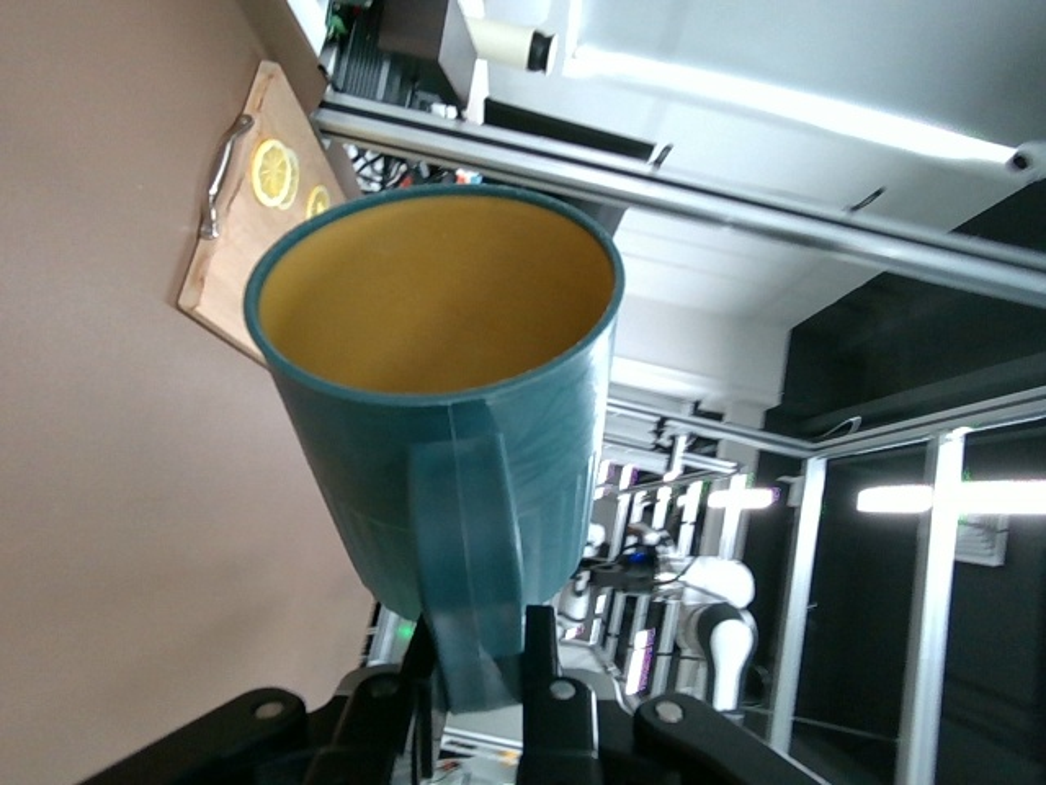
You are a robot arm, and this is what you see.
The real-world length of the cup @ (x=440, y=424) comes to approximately 10.8 cm.
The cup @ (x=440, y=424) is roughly 6.5 cm across.
